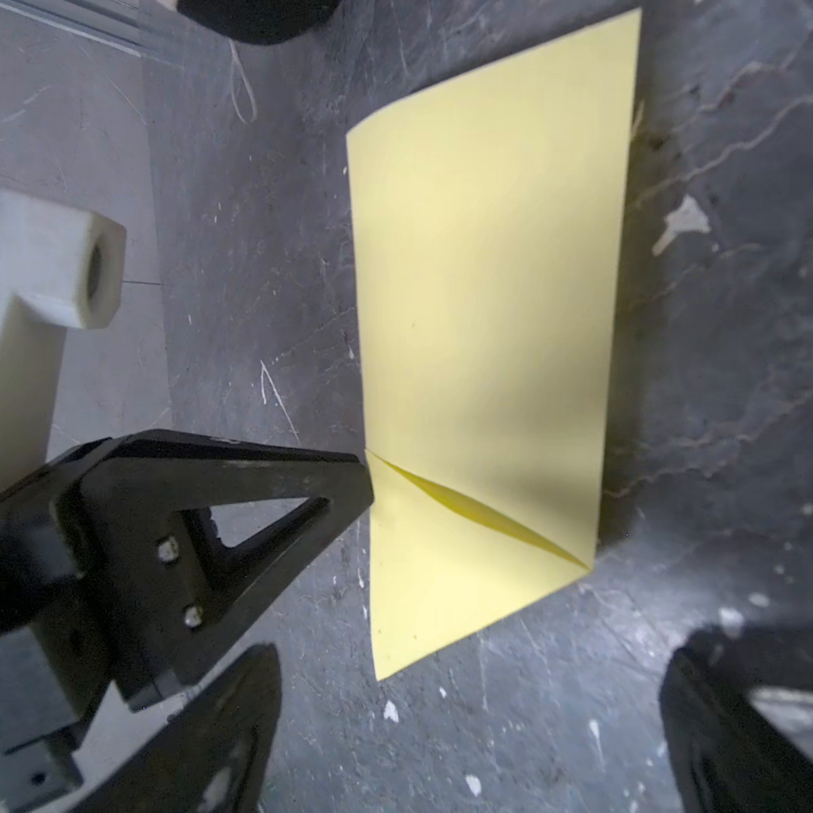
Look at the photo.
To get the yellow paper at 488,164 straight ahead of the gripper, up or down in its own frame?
up

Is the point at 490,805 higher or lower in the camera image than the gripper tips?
lower

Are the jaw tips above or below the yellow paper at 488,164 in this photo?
below

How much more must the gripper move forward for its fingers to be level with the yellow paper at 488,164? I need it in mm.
66 mm

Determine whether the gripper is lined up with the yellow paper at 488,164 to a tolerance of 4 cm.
no

